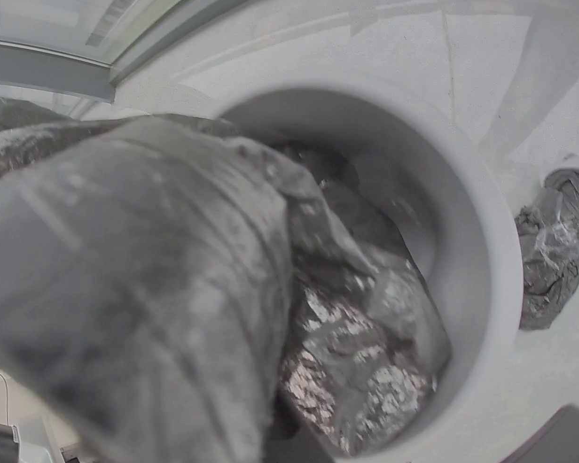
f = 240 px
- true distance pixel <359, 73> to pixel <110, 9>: 73 cm
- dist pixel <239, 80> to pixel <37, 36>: 85 cm
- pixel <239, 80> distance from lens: 43 cm
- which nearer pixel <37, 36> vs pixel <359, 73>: Pixel <359, 73>
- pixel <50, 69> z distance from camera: 53 cm
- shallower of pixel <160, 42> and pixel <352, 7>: Pixel <352, 7>
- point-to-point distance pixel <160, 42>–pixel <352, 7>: 56 cm
